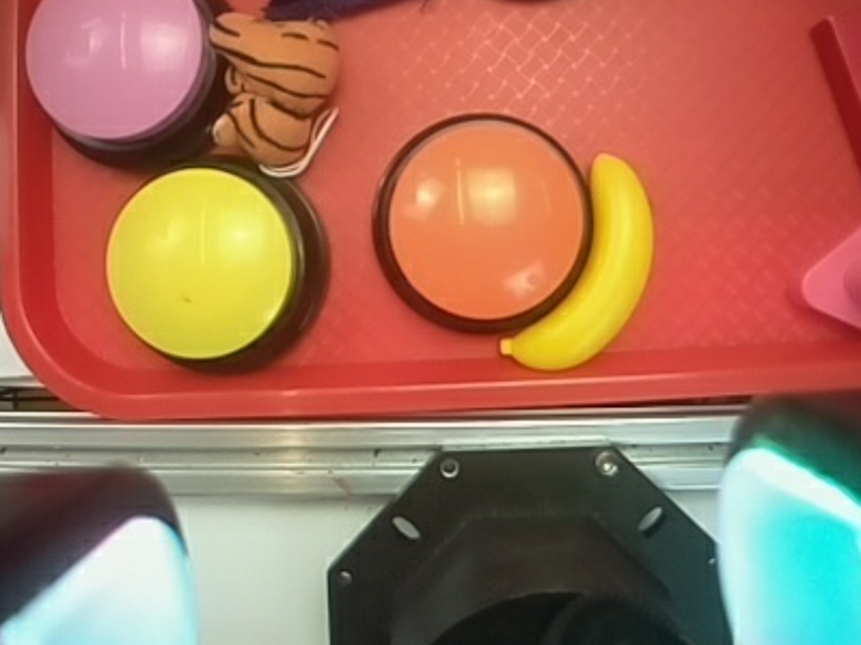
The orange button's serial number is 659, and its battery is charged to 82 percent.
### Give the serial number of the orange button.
The orange button's serial number is 659.

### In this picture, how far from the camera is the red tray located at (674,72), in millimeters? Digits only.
294

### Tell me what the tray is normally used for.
A tray is normally used for holding or carrying several items together.

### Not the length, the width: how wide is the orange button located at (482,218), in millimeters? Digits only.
78

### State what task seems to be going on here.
A gripper seems to be positioned by a tray of objects, possibly to press a button or pick something up.

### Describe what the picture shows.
A red tray holds purple, yellow and orange domed buttons, a striped toy tiger and a yellow banana, with a black mount and blurry gripper fingers in the foreground.

